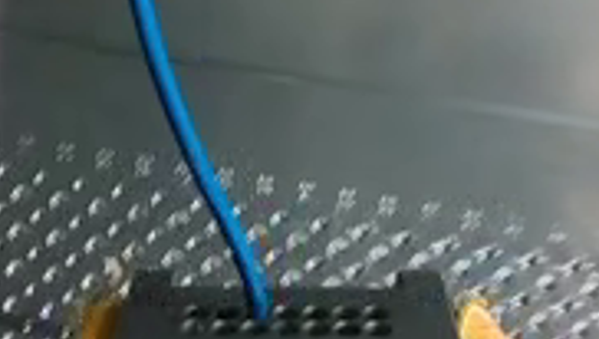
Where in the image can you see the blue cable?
(169,77)

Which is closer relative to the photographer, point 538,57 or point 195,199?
point 538,57

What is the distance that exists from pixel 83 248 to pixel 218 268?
0.226 ft

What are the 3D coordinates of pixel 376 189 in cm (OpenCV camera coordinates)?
(3.7, 0.9, 47.1)

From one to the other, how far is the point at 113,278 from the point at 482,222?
184mm

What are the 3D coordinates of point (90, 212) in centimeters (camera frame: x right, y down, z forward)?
(-10.4, 2.1, 48.8)

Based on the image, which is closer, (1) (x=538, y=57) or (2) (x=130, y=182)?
(1) (x=538, y=57)

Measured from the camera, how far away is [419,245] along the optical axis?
18.69 inches

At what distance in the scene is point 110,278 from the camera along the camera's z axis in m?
0.494

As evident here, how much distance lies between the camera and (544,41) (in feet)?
1.478

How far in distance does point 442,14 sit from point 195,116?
12.4cm

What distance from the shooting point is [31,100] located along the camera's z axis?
48.0 centimetres

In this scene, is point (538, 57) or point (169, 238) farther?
point (169, 238)

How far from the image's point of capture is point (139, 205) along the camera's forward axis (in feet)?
1.591

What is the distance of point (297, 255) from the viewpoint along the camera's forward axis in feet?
1.580

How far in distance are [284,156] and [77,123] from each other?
0.336ft

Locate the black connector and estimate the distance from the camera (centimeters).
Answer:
[287,330], 12.7 centimeters

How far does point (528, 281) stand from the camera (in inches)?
18.61

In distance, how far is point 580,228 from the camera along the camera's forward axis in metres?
0.466
